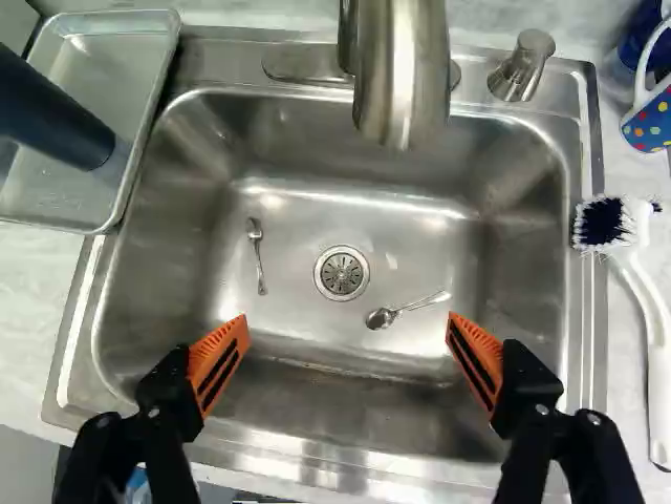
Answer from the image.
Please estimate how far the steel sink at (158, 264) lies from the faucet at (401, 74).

39.7 centimeters

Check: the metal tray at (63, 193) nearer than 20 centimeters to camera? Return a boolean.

False

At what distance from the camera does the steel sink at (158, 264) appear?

36.2 centimeters

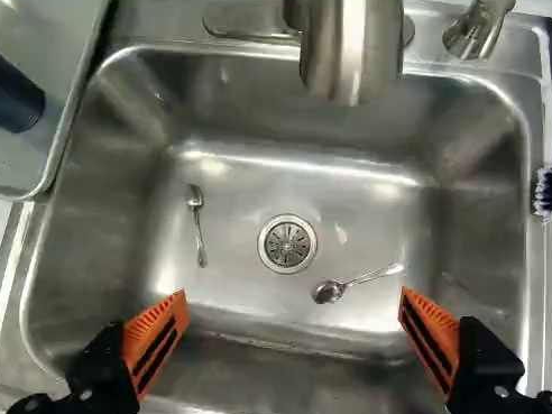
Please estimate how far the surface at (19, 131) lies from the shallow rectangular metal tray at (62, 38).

13.8 centimeters

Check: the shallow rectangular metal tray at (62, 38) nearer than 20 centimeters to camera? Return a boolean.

False

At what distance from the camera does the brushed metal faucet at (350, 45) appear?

12.5 centimeters

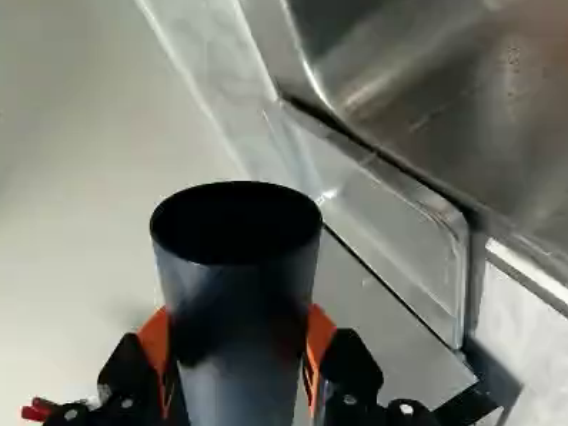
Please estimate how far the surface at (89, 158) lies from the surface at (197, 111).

16.4 centimeters

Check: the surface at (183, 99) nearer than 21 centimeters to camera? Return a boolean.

False

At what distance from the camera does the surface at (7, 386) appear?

56.8 centimeters

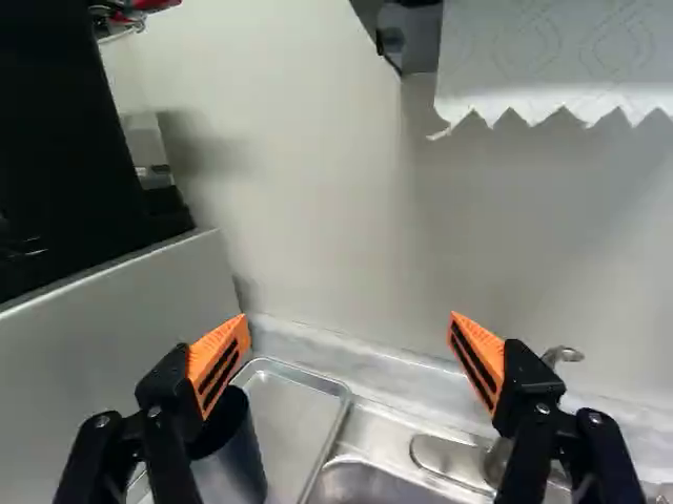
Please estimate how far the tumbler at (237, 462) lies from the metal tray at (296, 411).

20.0 centimeters

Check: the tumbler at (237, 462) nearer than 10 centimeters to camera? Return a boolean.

False

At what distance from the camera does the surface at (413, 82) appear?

30.1 centimeters

